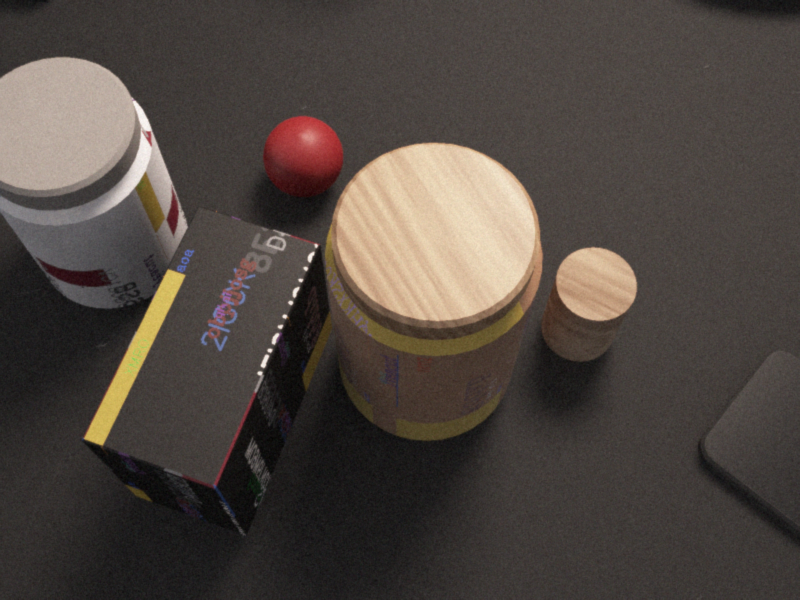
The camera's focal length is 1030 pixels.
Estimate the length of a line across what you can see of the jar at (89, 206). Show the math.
Actual span ~ 12.2 cm
Endpoints: (34, 62), (127, 304)
Span in the image = sqrt((127 - 34)**2 + (304 - 62)**2) = 259 px
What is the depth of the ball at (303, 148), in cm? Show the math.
Actual span ~ 3.8 cm
Endpoints: (303, 117), (303, 196)
Span in the image = 196 - 117 = 79 px
Distance = focal length * actual span / span in the image = 1030 * 3.8 / 79 = 49.5 cm
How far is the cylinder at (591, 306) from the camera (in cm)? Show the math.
Actual span ~ 3.4 cm
Endpoints: (552, 287), (621, 321)
Span in the image = sqrt((621 - 552)**2 + (321 - 287)**2) = 77 px
Distance = focal length * actual span / span in the image = 1030 * 3.4 / 77 = 45.5 cm
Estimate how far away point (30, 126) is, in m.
0.413
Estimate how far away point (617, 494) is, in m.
0.465
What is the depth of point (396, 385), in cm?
40.7
